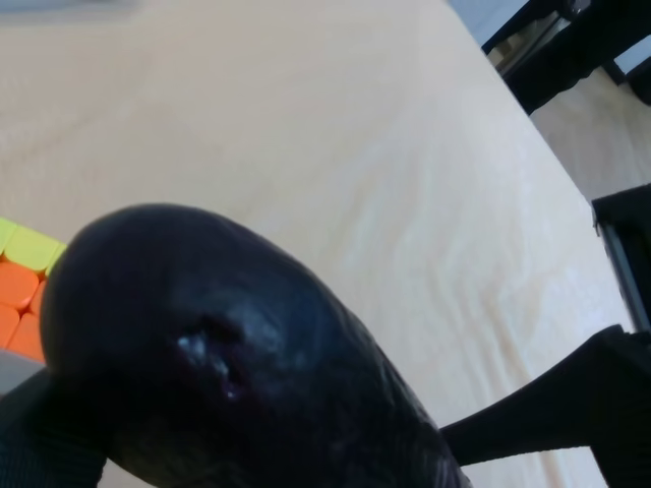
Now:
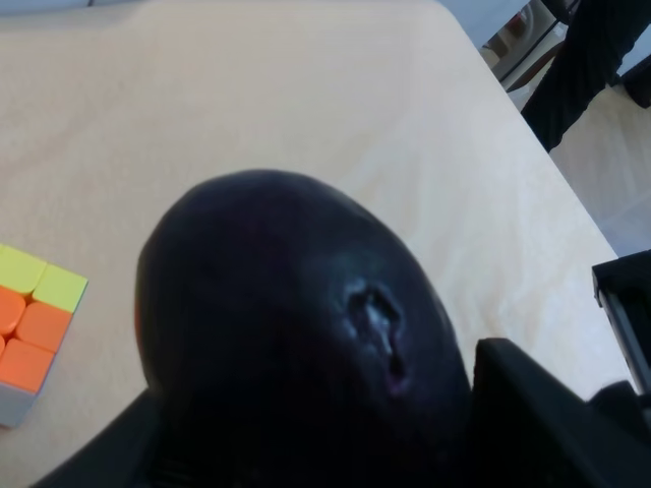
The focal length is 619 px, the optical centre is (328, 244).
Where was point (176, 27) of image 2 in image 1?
[181, 24]
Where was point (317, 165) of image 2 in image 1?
[319, 156]
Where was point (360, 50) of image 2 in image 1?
[361, 45]
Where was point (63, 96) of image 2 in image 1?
[73, 89]
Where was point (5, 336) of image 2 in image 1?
[20, 310]
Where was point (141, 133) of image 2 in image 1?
[148, 125]
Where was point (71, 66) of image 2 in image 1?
[80, 61]
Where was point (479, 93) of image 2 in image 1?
[479, 87]
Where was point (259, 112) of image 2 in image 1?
[263, 105]
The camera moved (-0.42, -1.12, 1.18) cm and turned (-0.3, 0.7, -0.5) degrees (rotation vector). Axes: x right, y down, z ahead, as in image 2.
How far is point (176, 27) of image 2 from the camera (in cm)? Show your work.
In image 1: (181, 24)
Lens distortion: small
Without the rotation = (181, 24) rotated by (0.3, -0.7, 0.5) degrees = (175, 18)
Parallax in y = 18 − 27 = -9 px, too small to triangulate
Depth ≈ 45.7 cm
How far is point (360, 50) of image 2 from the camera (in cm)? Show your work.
In image 1: (361, 45)
Lens distortion: small
Without the rotation = (361, 45) rotated by (0.3, -0.7, 0.5) degrees = (355, 42)
Parallax in y = 42 − 50 = -8 px, too small to triangulate
Depth ≈ 57.3 cm
